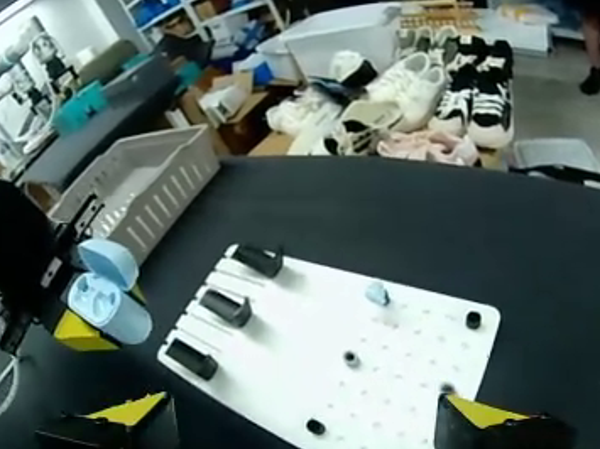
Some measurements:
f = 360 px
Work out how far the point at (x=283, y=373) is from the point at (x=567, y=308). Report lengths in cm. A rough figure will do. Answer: Around 25 centimetres.
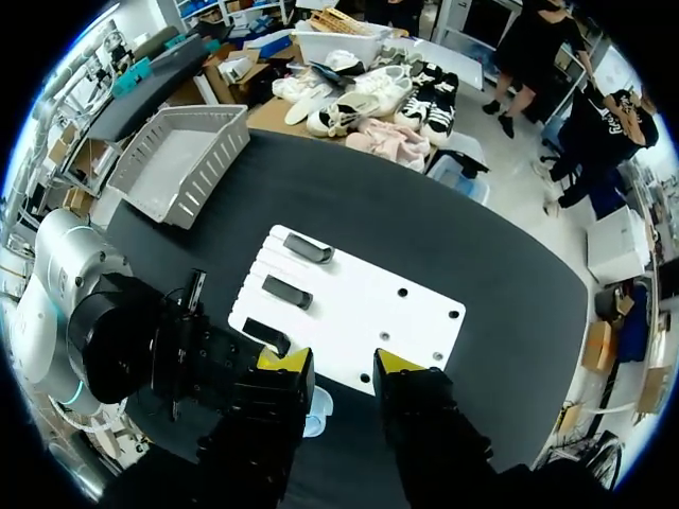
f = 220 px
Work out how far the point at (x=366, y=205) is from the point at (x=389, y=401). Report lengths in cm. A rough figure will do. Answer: Around 29 centimetres.
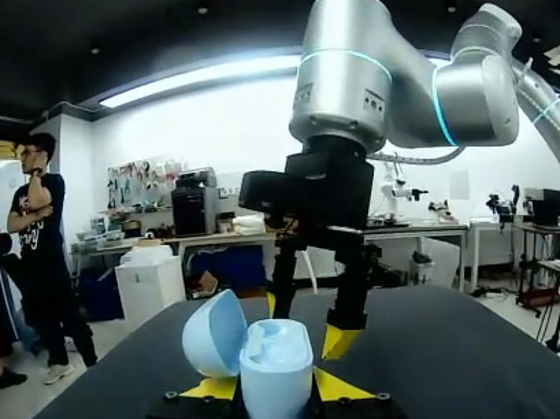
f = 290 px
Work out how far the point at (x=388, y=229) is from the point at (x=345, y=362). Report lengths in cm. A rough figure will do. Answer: Around 193 centimetres.
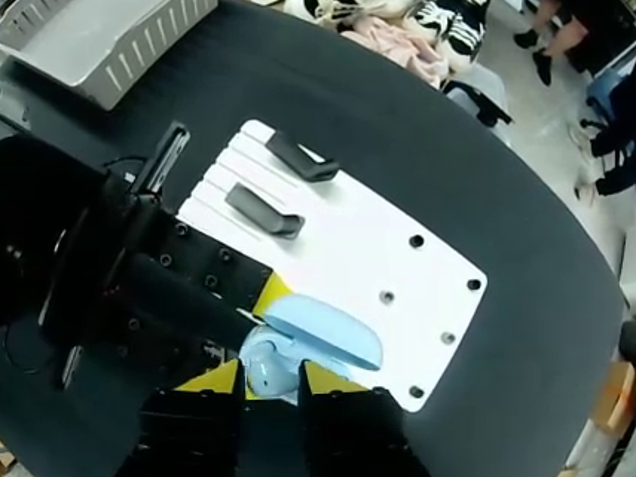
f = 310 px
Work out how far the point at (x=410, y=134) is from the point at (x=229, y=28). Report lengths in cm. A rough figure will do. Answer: Around 26 centimetres.
